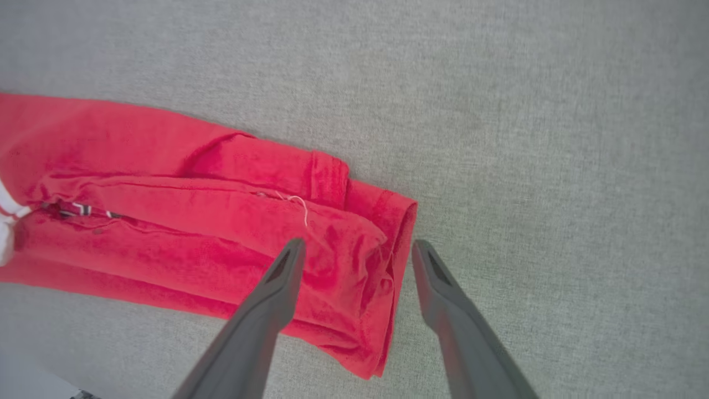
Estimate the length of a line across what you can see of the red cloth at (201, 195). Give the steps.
Actual span ≈ 12.7 cm
Edges: (171, 309), (220, 125)
Span in the image = √((220 - 171)² + (309 - 125)²) = 190 px
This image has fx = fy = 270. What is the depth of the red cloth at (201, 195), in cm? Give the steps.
Depth = focal length × actual span / span in the image = 270 × 12.7 / 190 = 18.0 cm
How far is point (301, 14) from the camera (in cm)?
18.6
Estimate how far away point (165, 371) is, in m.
0.196
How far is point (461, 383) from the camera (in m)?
0.063
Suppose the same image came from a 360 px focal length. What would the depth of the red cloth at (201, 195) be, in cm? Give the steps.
Depth = focal length × actual span / span in the image = 360 × 12.7 / 190 = 24.1 cm
